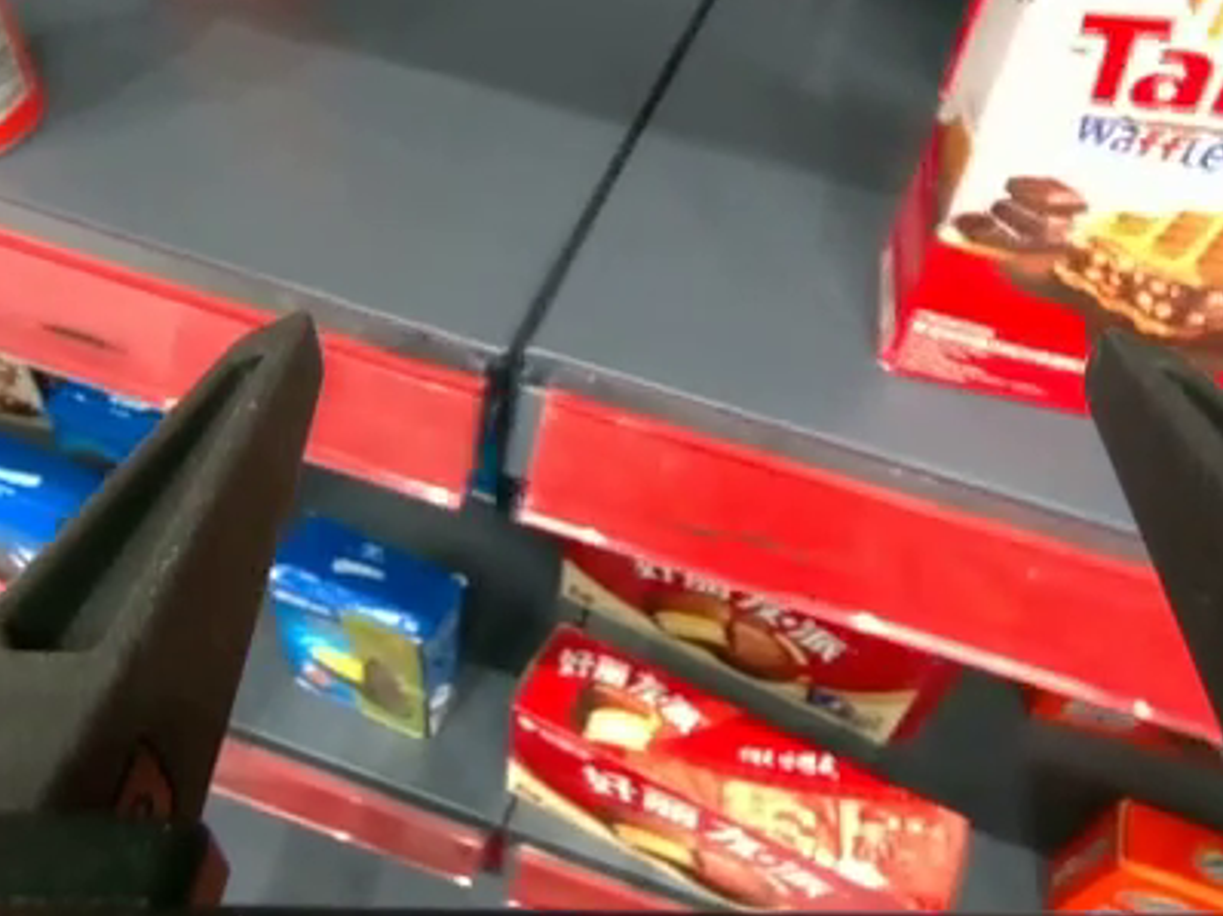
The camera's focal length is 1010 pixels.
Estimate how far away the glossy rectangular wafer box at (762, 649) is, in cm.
64.5
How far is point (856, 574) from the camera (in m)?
0.28
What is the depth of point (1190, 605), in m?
0.10
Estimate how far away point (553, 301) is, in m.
0.31
